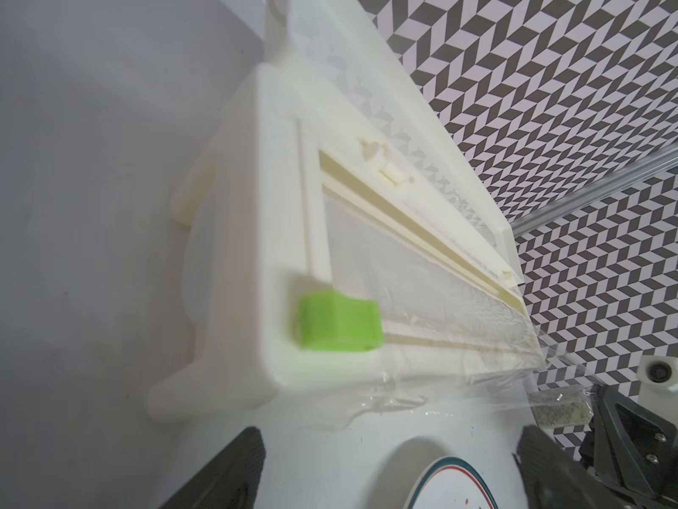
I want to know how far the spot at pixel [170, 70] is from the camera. 18.4 cm
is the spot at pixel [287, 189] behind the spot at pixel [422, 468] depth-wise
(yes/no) No
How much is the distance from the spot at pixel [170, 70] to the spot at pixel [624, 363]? 87.6 cm
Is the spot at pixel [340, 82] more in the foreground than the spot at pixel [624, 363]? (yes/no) Yes
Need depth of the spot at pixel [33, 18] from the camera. 13.7 cm
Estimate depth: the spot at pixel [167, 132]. 16.5 cm
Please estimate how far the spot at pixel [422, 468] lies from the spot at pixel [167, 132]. 28.1 cm
